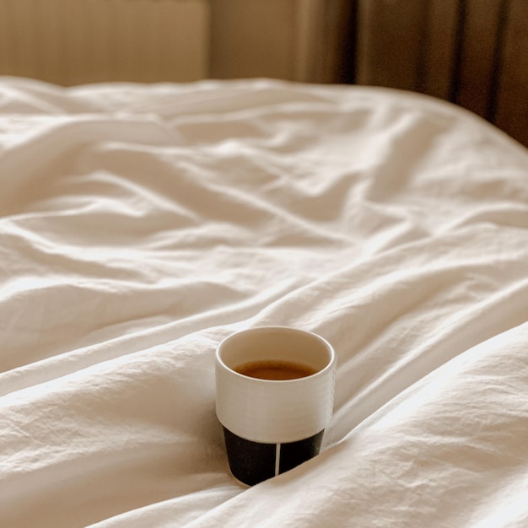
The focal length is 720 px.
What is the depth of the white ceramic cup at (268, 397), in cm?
47.2
